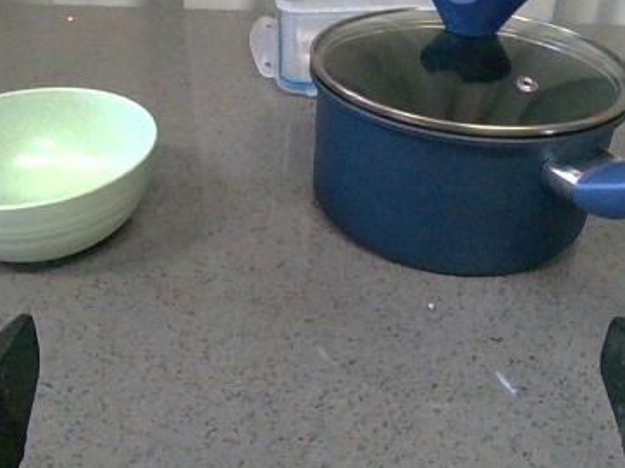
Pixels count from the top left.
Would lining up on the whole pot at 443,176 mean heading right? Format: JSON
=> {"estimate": true}
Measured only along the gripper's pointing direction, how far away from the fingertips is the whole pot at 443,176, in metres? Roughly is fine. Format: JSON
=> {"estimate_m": 0.20}
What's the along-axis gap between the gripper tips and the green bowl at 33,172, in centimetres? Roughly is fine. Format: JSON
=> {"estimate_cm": 29}
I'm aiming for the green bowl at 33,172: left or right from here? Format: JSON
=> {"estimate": "left"}
